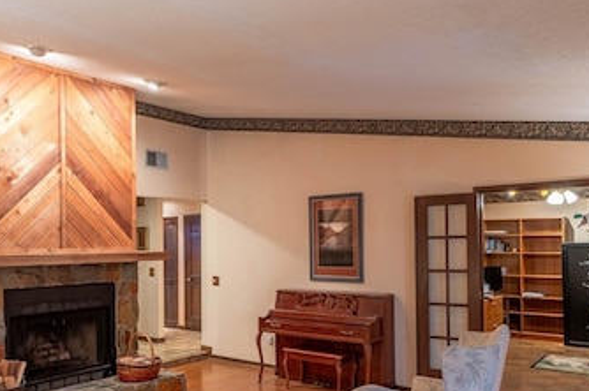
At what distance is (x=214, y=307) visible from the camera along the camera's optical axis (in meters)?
7.09

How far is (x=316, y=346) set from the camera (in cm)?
593

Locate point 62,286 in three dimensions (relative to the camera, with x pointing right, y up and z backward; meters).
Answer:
(-2.16, -0.84, -4.74)

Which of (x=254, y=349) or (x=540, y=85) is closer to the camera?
(x=540, y=85)

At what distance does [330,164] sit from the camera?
6.33m

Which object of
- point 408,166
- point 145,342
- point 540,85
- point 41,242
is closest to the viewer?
point 540,85

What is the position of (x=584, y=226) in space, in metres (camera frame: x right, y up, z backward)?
(4.58, -0.54, -9.01)

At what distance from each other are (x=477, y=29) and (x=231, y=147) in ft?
15.1

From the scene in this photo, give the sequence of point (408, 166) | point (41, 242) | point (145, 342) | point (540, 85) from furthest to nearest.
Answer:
point (145, 342) > point (408, 166) > point (41, 242) > point (540, 85)

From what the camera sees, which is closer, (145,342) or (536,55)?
(536,55)

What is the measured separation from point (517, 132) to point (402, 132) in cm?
110

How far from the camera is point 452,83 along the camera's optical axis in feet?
12.8

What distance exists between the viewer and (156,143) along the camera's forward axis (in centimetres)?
642

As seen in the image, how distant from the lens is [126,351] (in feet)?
17.2

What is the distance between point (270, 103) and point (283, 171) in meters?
1.34

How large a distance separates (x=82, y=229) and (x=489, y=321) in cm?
619

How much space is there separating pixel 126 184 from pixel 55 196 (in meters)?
0.79

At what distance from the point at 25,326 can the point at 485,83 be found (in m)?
4.23

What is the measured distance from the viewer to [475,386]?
3184 mm

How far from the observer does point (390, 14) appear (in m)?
2.69

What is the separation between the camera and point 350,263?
6.09 meters

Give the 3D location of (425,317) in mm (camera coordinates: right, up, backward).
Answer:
(1341, -1286, -5587)

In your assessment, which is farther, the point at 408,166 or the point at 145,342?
the point at 145,342
